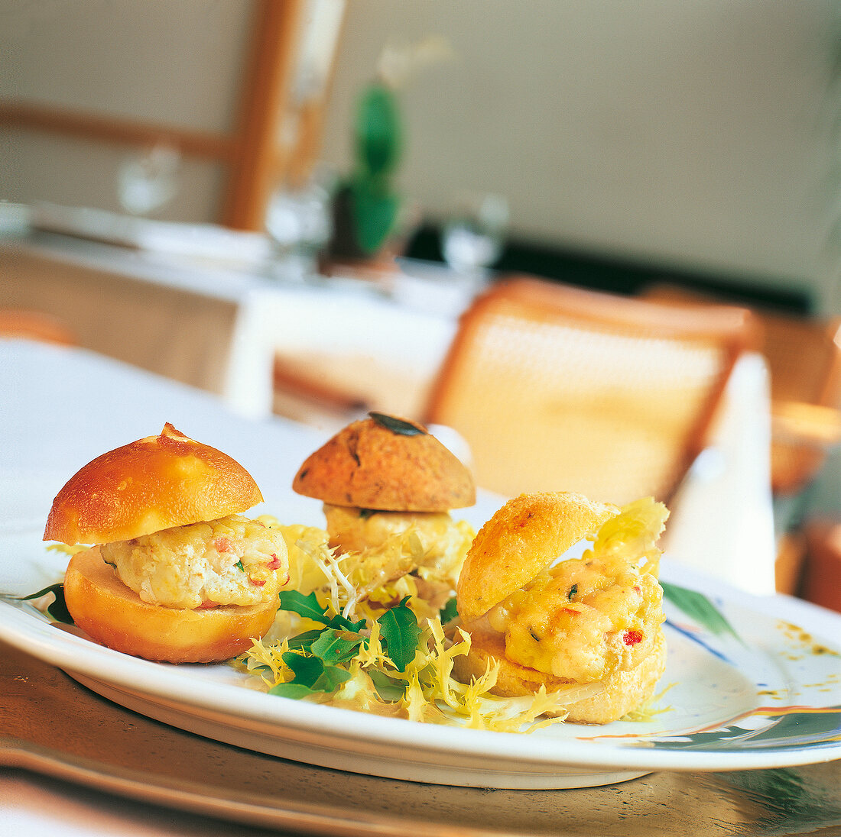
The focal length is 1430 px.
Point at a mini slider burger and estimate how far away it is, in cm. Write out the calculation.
Location: (168, 551)
Endpoints: (87, 463), (251, 644)
Size in pixels = sqrt((251 - 87)**2 + (644 - 463)**2) = 244 px
Physical size ~ 6.7 cm
Distance from the camera = focal length * physical size / size in pixels = 1430 * 6.7 / 244 = 39.3 cm
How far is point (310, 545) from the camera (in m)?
0.440
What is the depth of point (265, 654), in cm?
39.4
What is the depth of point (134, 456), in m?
0.392
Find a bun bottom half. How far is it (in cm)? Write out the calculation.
Location: (157, 622)
Endpoints: (64, 595), (262, 635)
Size in pixels = sqrt((262 - 64)**2 + (635 - 595)**2) = 202 px
Physical size ~ 5.6 cm
Distance from the camera = focal length * physical size / size in pixels = 1430 * 5.6 / 202 = 39.6 cm
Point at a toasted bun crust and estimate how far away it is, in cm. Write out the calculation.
Location: (150, 491)
Endpoints: (47, 518), (245, 470)
Size in pixels = sqrt((245 - 47)**2 + (518 - 470)**2) = 204 px
Physical size ~ 5.5 cm
Distance from the camera = focal length * physical size / size in pixels = 1430 * 5.5 / 204 = 38.6 cm
